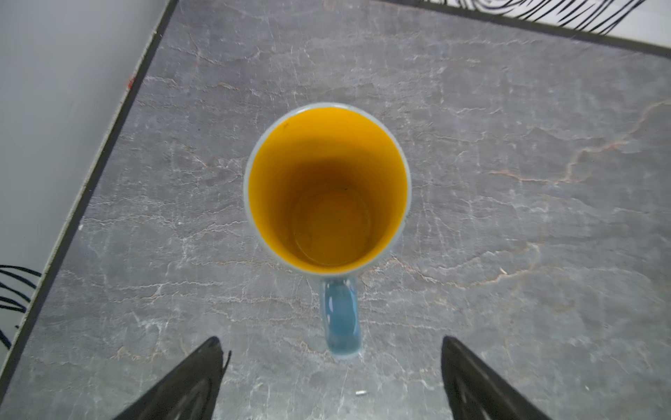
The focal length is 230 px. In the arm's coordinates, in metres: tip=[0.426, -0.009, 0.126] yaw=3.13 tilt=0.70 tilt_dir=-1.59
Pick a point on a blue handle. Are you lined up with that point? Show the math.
Blue handle: pixel (341, 319)
Spot straight below the gripper: (333, 331)
Gap right in the picture: about 0.004 m
Gap up in the picture: about 0.005 m
Picture right, in the arm's axes = (cos(yaw), sin(yaw)) = (cos(3.13), sin(3.13)) = (-1.000, 0.012)
Picture up, in the arm's axes = (-sin(yaw), cos(yaw)) = (-0.012, -1.000)
Move = gap right * picture right + gap up * picture up = 0.004 * (-1.000, 0.012) + 0.005 * (-0.012, -1.000) = (-0.004, -0.005) m
Target = tip + move = (0.426, -0.009) + (-0.004, -0.005) = (0.422, -0.014) m
Length of the move = sqrt((-0.004)^2 + (-0.005)^2) = 0.006 m
Lined up (within 0.02 m)? 0.006 < 0.02, so yes
